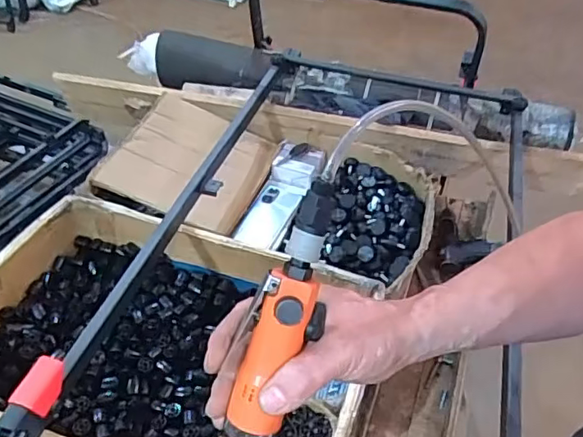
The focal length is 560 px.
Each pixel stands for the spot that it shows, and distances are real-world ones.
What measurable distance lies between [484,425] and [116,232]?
114.8 cm

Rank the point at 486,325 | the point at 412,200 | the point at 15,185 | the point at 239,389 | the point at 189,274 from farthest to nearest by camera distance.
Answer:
1. the point at 15,185
2. the point at 412,200
3. the point at 189,274
4. the point at 486,325
5. the point at 239,389

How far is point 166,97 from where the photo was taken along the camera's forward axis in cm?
112.6

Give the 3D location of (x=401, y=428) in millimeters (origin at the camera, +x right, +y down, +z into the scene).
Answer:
(169, 319, 855)

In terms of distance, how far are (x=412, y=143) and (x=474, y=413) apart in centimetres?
86.4

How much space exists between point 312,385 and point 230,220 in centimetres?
62.9

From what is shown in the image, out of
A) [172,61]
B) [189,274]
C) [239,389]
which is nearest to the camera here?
[239,389]

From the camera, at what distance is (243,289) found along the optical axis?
88.6 centimetres

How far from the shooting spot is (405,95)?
112.4 centimetres

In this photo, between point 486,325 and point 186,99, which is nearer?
point 486,325

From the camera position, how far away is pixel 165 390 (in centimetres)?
80.3

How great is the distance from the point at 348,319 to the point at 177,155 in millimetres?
723

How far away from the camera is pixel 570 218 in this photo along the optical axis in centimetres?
48.4

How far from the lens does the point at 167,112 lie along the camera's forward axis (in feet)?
3.628

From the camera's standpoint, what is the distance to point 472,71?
43.58 inches

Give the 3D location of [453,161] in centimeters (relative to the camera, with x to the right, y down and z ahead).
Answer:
(32.2, -11.3, 109.3)

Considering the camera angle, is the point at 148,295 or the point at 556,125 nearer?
the point at 148,295

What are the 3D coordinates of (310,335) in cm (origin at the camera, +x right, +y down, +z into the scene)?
(1.4, 8.4, 40.5)

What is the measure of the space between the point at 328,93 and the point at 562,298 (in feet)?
2.485

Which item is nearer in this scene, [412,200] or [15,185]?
[412,200]

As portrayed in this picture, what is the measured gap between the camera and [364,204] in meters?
0.998

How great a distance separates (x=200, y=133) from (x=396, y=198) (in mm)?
397

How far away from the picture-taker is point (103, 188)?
0.976 meters
